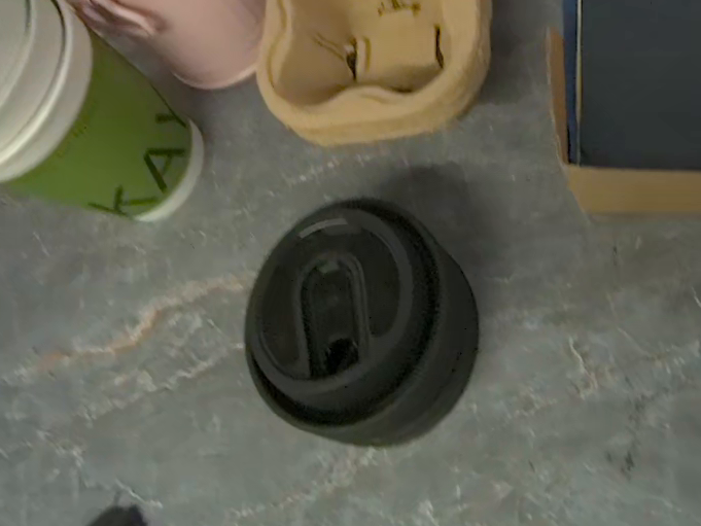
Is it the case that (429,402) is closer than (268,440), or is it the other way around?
(429,402)

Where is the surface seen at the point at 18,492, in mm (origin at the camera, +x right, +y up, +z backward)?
(-165, -105, -395)

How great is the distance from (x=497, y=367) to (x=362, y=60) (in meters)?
0.151

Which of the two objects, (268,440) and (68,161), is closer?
(68,161)

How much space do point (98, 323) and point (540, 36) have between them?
10.80 inches

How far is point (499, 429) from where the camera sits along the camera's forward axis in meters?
0.295

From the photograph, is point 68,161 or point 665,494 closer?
point 665,494

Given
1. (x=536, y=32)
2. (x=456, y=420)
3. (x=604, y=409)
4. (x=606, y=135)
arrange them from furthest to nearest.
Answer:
(x=536, y=32), (x=456, y=420), (x=604, y=409), (x=606, y=135)

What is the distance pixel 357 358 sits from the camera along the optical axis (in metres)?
0.272

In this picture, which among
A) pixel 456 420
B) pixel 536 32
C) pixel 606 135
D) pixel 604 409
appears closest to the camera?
pixel 606 135

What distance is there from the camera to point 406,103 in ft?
0.908

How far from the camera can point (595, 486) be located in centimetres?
27.4

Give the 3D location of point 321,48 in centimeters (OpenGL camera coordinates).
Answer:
(-1.2, 9.7, -32.6)

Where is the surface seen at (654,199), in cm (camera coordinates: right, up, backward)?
(12.1, 2.4, -26.0)

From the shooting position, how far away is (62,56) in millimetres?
295

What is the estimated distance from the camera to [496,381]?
0.981ft

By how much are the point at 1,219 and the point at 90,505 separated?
0.586 feet

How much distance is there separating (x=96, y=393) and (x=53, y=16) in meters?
0.184

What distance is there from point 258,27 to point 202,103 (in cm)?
5.8

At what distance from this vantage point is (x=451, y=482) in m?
0.299

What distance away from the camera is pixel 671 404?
0.268m

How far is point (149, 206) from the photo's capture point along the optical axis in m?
0.380

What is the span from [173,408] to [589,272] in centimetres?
21.1
